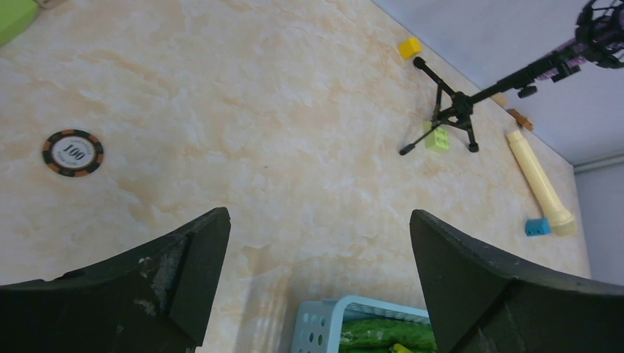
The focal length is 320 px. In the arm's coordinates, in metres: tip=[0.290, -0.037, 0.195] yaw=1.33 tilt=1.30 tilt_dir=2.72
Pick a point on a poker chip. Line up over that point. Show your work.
Poker chip: at (72, 152)
Spot straight below the gripper: (211, 258)
Offset right in the picture ≈ -0.122 m
Offset up in the picture ≈ 0.074 m
Picture right, in the arm's axes = (cos(yaw), sin(yaw)) = (cos(1.33), sin(1.33)) = (0.238, 0.971)
Picture up, in the arm's axes = (-sin(yaw), cos(yaw)) = (-0.971, 0.238)
Move = offset right · picture right + offset up · picture up = -0.122 · (0.238, 0.971) + 0.074 · (-0.971, 0.238) = (-0.101, -0.101) m
New position = tip + move = (0.290, -0.037) + (-0.101, -0.101) = (0.189, -0.138) m
Length of the move = √((-0.101)² + (-0.101)²) = 0.143 m
Lined up before the move (within 0.02 m)? 0.143 ≥ 0.02, so no
